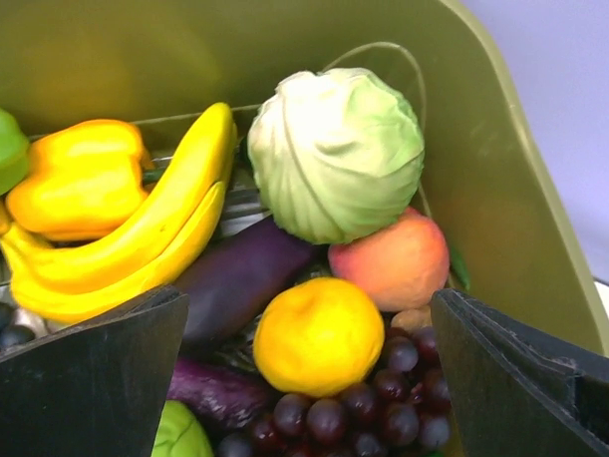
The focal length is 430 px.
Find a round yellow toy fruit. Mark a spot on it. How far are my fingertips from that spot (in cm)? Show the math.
Where the fingertips would meet: at (307, 290), depth: about 14.9 cm
Round yellow toy fruit: at (318, 334), depth: about 22.8 cm
Ahead = object depth - fingertip depth = 22.8 - 14.9 = 7.9 cm
Right of the fingertips: about 0.5 cm
Down from the fingertips: about 3.3 cm
Distance = sqrt(ahead^2 + right^2 + down^2) = sqrt(7.9^2 + 0.5^2 + 3.3^2) = 8.6 cm
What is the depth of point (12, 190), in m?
0.25
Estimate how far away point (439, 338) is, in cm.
13.9
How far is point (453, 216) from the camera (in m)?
0.28
